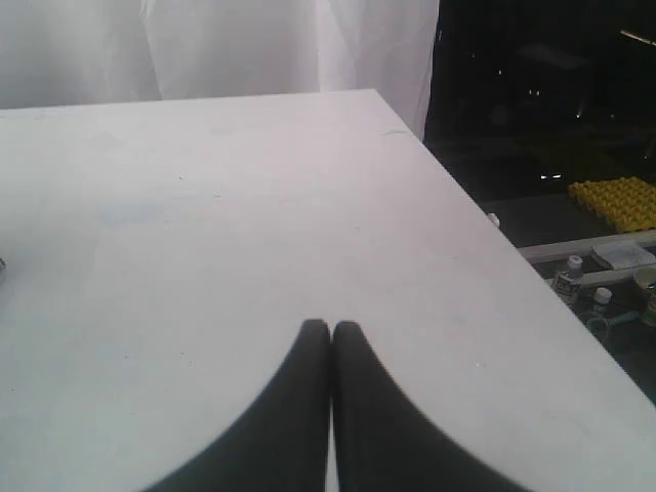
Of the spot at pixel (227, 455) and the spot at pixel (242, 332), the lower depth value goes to the spot at pixel (227, 455).
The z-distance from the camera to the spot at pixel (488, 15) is 203.9 centimetres.
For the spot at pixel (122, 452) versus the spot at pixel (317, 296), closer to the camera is the spot at pixel (122, 452).
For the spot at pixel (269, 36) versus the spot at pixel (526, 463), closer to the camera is the spot at pixel (526, 463).
